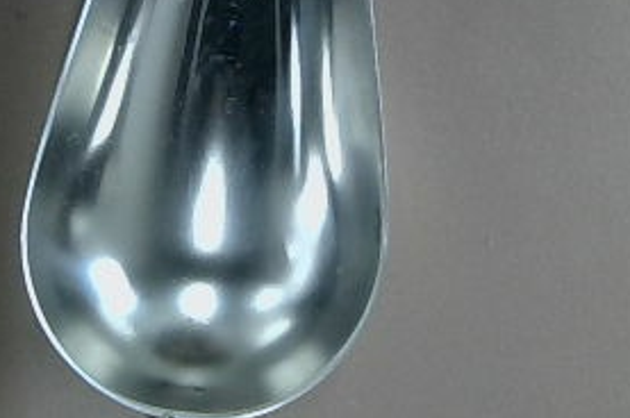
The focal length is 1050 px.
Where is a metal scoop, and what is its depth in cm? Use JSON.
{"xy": [205, 191], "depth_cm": 28.8}
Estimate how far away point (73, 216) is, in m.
0.284
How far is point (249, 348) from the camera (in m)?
0.284
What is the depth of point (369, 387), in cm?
32.7
